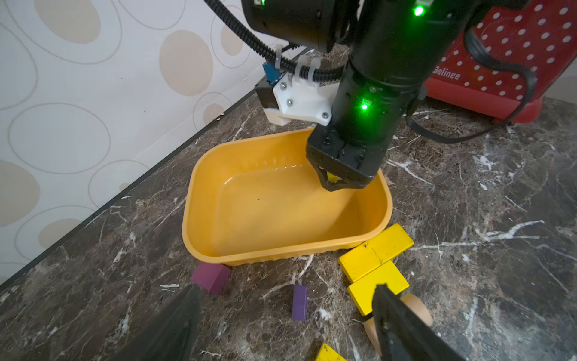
(1) What's the range from the camera to the short yellow block near 383,247?
Solution: The short yellow block near 383,247 appears at a camera distance of 24.9 centimeters.
(2) How far is the magenta cube near 211,275 from the end effector fingertips?
Solution: Straight-line range from the fingertips to the magenta cube near 211,275: 17.8 centimeters.
(3) Which side of the fingers is the short yellow block near 383,247 on, and how far over?
Solution: With respect to the gripper tips, the lateral displacement of the short yellow block near 383,247 is 12.0 centimeters right.
